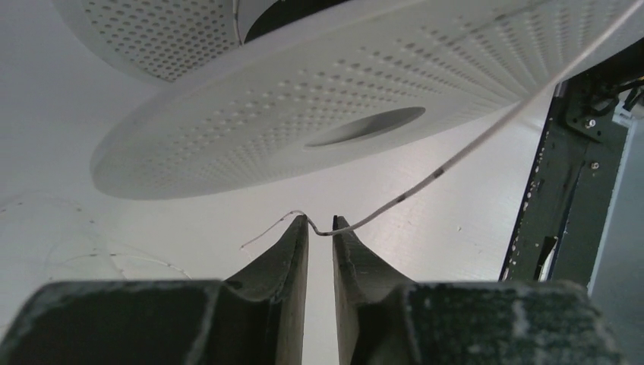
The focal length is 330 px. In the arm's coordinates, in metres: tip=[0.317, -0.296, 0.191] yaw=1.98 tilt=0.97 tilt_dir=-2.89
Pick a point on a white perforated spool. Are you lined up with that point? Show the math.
White perforated spool: at (453, 57)
Where the gripper would land if lowered vertically: (282, 213)
Gap right in the image ≈ 0.010 m
Gap up in the image ≈ 0.037 m
Image right, in the arm's axes = (cos(yaw), sin(yaw)) = (cos(1.98), sin(1.98)) = (-0.398, 0.917)
Image up, in the arm's axes = (-sin(yaw), cos(yaw)) = (-0.917, -0.398)
Move = gap right * image right + gap up * image up = 0.010 * (-0.398, 0.917) + 0.037 * (-0.917, -0.398) = (-0.038, -0.006) m
Goal = tip + move = (0.317, -0.296) + (-0.038, -0.006) = (0.279, -0.302) m
Length of the move = sqrt((-0.038)^2 + (-0.006)^2) = 0.038 m
Lined up (within 0.02 m)? 0.038 >= 0.02, so no
